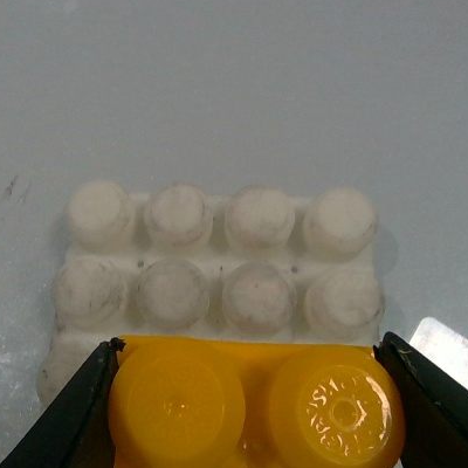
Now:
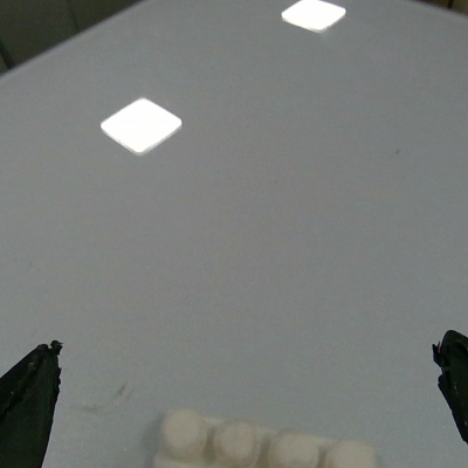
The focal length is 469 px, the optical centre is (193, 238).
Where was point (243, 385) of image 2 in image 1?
[182, 155]
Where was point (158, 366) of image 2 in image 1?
[60, 149]
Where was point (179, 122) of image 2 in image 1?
out of view
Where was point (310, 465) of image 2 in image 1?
[284, 226]
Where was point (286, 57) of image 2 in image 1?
out of view
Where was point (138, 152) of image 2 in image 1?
out of view
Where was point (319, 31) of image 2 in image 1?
out of view
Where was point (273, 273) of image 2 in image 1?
[208, 12]
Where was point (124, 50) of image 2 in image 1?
out of view
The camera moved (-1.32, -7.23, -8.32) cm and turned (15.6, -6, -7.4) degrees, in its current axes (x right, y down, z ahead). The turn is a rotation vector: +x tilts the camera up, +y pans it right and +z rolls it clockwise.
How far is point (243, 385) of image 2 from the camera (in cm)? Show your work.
Same point in image 1: (182, 155)
Lens distortion: small
Without the rotation = (182, 155) rotated by (-15.6, 6, 7.4) degrees = (234, 286)
Disparity in y = 286 - 385 = -99 px
Pixels from centre = 286 - 238 = 48 px
Depth = (focal length * move down - pixels from centre * move ahead) / disparity = (469 * (-7.23) - 48 * (-8.32)) / (-99) = (-3390.87 - (-399.36)) / (-99) = -2991.51 / (-99) = 30.2 cm
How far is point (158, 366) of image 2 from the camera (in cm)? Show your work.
Same point in image 1: (60, 149)
Lens distortion: small
Without the rotation = (60, 149) rotated by (-15.6, 6, 7.4) degrees = (118, 266)
Disparity in y = 266 - 366 = -100 px
Pixels from centre = 266 - 238 = 28 px
Depth = (focal length * move down - pixels from centre * move ahead) / disparity = (469 * (-7.23) - 28 * (-8.32)) / (-100) = (-3390.87 - (-232.96)) / (-100) = -3157.91 / (-100) = 31.6 cm
